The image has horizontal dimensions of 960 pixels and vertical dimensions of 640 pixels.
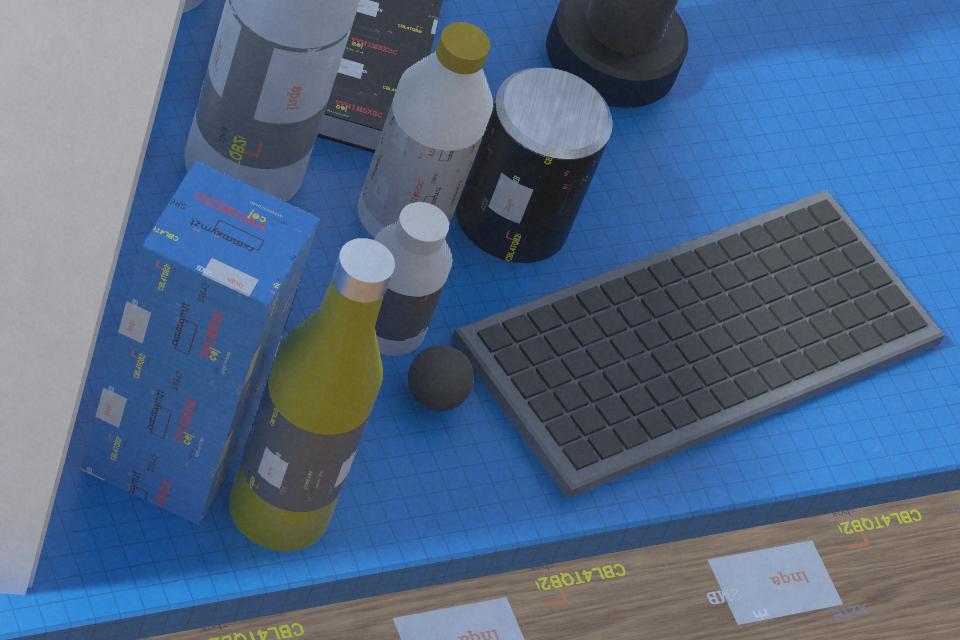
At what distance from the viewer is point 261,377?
1.871m

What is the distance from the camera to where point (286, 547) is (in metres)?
1.904

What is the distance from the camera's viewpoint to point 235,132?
79.07 inches

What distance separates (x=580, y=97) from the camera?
6.677 feet

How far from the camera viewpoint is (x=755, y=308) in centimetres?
209.4

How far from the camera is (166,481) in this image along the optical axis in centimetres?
188.5

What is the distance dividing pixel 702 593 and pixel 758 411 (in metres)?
1.138

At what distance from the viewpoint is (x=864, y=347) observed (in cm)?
209.3

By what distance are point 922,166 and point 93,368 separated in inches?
23.92

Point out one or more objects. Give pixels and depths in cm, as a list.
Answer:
- keyboard (695, 341): 206.1 cm
- box (197, 340): 178.9 cm

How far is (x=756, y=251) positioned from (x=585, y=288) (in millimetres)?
127

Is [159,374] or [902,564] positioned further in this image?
[902,564]

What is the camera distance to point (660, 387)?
2031 millimetres

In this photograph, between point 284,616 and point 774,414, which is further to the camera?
point 284,616

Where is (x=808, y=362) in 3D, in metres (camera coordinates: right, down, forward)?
(0.205, 0.027, 2.074)

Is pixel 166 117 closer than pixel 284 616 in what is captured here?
Yes

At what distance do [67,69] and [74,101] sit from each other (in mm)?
22

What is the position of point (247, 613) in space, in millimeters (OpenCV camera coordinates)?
(-133, 168, 1900)
